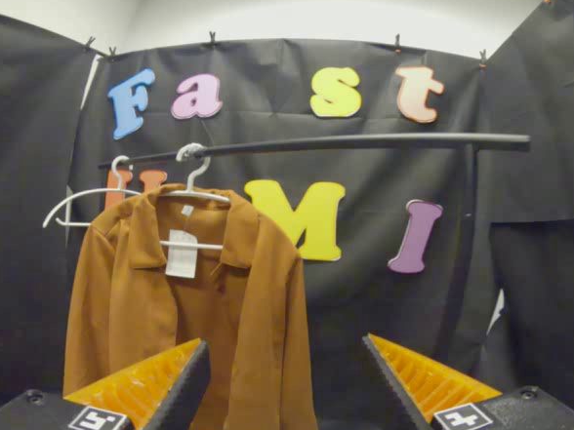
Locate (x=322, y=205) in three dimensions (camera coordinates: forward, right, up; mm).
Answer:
(1065, 122, 38)

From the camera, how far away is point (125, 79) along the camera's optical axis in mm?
1245

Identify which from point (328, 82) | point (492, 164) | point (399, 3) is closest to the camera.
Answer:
point (492, 164)

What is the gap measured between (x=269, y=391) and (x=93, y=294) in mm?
384

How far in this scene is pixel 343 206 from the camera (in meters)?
1.058

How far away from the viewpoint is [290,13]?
150.6 cm

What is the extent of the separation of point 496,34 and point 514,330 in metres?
1.782

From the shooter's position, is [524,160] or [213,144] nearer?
[524,160]

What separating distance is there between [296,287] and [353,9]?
1.800 m

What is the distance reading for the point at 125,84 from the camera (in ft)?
4.068

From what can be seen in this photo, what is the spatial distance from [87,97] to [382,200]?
1476mm

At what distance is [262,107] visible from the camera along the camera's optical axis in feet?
3.792

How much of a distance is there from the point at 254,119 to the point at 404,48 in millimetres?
749

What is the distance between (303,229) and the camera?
3.493ft

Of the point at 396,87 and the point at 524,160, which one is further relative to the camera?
the point at 396,87

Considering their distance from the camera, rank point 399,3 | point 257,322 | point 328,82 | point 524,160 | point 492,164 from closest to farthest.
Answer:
point 257,322, point 524,160, point 492,164, point 328,82, point 399,3

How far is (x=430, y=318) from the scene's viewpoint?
1018mm

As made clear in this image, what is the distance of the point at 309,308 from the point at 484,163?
88.0cm

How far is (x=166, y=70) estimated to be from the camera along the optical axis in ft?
4.022

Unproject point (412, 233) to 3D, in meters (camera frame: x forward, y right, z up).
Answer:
(1.025, 0.435, -0.072)

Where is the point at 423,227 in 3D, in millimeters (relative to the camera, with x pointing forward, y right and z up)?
(1019, 474, -49)

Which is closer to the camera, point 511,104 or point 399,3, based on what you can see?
point 511,104

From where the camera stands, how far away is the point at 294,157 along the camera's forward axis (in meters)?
1.101
